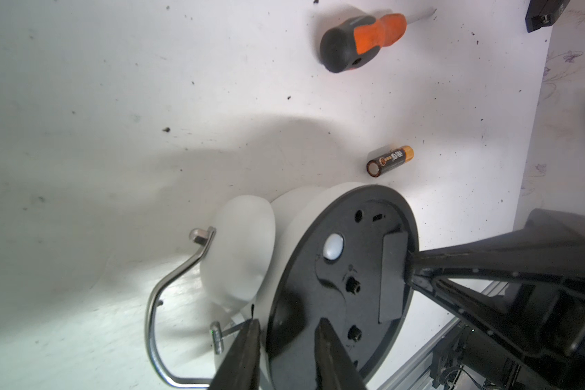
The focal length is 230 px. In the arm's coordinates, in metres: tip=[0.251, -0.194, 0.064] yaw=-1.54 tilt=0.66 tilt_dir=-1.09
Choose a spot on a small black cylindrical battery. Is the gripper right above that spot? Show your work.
Small black cylindrical battery: at (389, 160)
Where the gripper would land: (288, 329)
Error right in the picture ≈ 0.130 m
Error up in the picture ≈ 0.059 m
Picture right, in the arm's axes = (cos(yaw), sin(yaw)) = (cos(-1.54), sin(-1.54)) = (0.031, -1.000)
Picture up, in the arm's axes = (-sin(yaw), cos(yaw)) = (1.000, 0.031)
Move = error right × picture right + error up × picture up = 0.130 × (0.031, -1.000) + 0.059 × (1.000, 0.031) = (0.063, -0.128) m
Target = tip + move = (0.251, -0.194) + (0.063, -0.128) = (0.314, -0.322) m
Length of the move = √(0.063² + (-0.128)²) = 0.143 m
Lined up (within 0.02 m)? 0.143 ≥ 0.02, so no
